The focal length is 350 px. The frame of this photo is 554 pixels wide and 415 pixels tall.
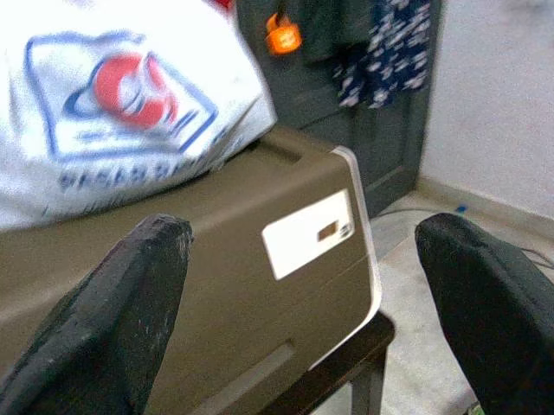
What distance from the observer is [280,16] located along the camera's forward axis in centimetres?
77.1

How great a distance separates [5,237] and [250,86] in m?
0.272

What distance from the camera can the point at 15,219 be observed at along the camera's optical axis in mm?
302

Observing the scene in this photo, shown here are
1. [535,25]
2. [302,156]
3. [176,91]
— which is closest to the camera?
[176,91]

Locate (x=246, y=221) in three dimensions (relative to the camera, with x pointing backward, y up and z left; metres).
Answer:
(-0.290, -0.015, 0.026)

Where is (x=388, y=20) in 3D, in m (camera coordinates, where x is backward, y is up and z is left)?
(-0.913, 0.481, -0.289)

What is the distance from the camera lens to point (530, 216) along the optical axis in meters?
1.078

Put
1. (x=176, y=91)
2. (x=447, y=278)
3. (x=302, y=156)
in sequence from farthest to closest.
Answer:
1. (x=302, y=156)
2. (x=176, y=91)
3. (x=447, y=278)

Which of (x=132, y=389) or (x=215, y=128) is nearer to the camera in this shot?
(x=132, y=389)

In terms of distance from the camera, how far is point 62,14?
0.277 meters

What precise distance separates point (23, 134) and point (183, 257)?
0.260m

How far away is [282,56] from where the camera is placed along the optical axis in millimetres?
824

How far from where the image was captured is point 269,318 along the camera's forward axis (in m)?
0.318

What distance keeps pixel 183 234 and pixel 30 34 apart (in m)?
0.285

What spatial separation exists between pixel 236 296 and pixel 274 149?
0.177 m

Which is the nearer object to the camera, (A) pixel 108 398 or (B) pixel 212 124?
(A) pixel 108 398

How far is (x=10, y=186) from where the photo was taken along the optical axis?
28.5cm

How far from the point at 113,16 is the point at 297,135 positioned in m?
0.213

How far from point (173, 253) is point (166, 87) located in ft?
0.833

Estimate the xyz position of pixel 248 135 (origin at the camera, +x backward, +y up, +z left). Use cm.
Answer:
(-40.1, 7.9, 3.3)

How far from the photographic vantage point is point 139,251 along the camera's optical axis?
2.89 inches

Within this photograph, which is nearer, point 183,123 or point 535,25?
point 183,123

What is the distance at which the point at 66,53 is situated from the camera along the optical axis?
0.904ft
